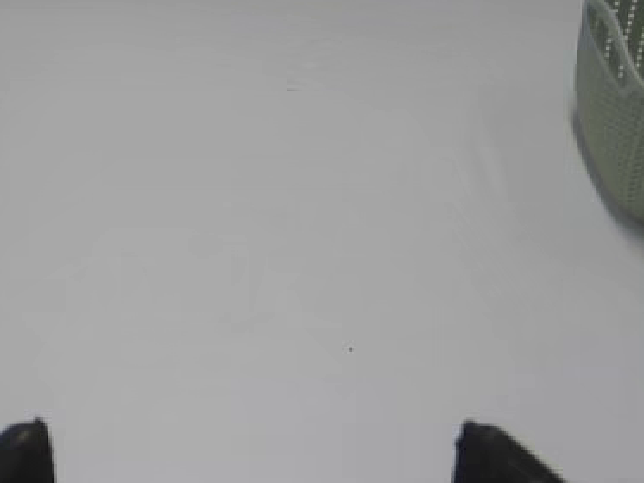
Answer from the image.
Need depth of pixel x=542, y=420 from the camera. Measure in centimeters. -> about 40.0 centimeters
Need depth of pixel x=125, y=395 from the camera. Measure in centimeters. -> about 39.5 centimeters
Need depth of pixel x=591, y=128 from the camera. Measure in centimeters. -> about 50.4 centimeters
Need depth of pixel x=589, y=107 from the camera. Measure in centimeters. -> about 50.3 centimeters
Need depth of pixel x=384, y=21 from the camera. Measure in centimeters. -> about 63.4 centimeters
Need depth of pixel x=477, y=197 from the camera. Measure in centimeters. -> about 50.6 centimeters
